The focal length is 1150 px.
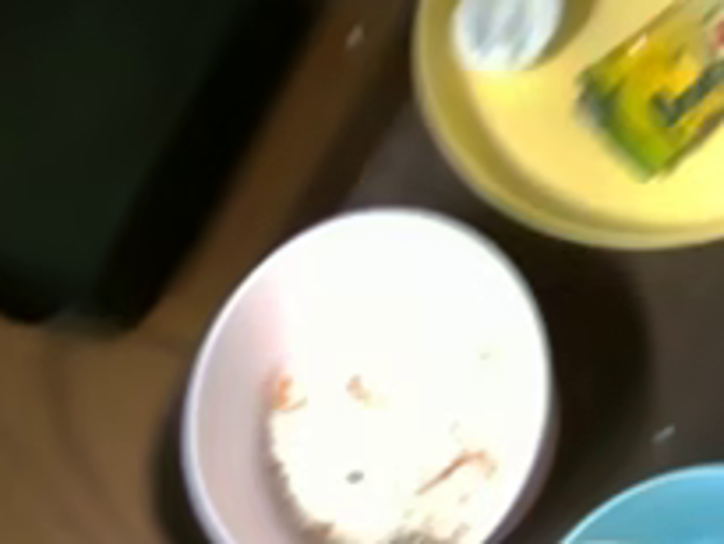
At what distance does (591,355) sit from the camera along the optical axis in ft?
1.193

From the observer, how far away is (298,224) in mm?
432

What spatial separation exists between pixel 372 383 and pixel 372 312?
0.024 meters

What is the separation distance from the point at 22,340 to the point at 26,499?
0.065 meters

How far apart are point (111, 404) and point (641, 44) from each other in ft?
0.775

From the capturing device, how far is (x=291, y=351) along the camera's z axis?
1.283ft

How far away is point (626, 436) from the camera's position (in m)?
0.349

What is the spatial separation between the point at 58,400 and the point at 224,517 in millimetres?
125

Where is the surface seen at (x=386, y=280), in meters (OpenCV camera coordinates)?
(0.009, 0.003, 0.376)

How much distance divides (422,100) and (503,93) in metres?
0.034

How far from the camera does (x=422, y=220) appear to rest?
1.155ft

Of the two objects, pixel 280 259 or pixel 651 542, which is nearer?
pixel 651 542

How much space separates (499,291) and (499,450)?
0.166ft

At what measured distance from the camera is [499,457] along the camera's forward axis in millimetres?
353

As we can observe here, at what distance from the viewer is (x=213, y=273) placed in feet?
1.452

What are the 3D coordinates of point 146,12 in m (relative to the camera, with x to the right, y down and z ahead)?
(-0.091, -0.112, 0.502)

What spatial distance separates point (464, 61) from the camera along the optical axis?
0.409 m

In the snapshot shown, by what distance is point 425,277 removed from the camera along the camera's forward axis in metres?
0.367

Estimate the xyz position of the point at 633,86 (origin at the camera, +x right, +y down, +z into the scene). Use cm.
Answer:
(9.1, -6.1, 37.2)
